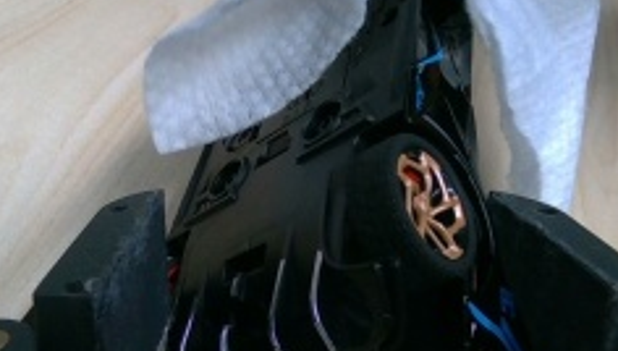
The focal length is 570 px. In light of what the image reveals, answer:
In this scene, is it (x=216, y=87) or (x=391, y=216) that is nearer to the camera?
(x=391, y=216)

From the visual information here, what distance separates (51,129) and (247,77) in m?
0.073

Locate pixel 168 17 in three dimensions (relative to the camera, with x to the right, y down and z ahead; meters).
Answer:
(-0.047, -0.053, 0.188)

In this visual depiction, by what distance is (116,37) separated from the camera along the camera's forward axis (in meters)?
0.175

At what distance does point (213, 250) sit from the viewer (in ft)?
0.309

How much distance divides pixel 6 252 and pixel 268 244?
7.7cm

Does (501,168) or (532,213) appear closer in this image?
(532,213)

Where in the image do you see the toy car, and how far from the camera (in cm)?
[349,273], 7.3 cm

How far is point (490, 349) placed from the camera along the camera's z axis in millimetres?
75

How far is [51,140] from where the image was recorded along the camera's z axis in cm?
14.7

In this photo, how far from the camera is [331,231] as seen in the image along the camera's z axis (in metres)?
0.077

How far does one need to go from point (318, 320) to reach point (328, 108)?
1.54 inches

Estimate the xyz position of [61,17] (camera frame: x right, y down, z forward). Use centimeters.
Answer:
(-7.7, -4.9, 17.4)

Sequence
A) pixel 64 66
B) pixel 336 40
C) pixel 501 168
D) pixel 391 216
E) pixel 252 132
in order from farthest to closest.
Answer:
pixel 501 168, pixel 64 66, pixel 252 132, pixel 336 40, pixel 391 216

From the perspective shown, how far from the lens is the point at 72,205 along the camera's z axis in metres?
0.138

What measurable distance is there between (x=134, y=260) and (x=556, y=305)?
0.178ft

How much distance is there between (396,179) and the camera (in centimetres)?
7.4

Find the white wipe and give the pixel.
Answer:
(310,9)

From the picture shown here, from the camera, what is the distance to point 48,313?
0.061m
